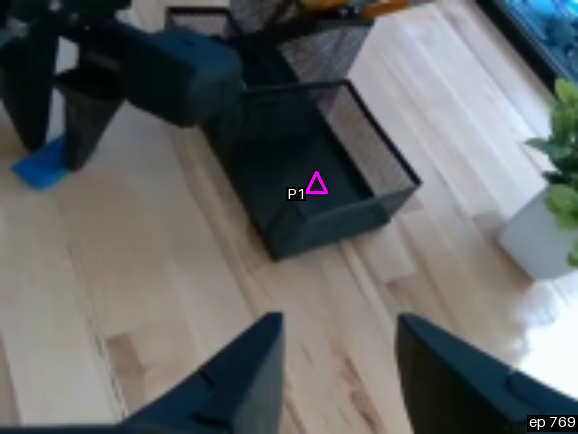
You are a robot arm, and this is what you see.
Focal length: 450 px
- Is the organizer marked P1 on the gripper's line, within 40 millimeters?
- yes
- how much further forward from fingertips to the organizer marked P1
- 253 millimeters
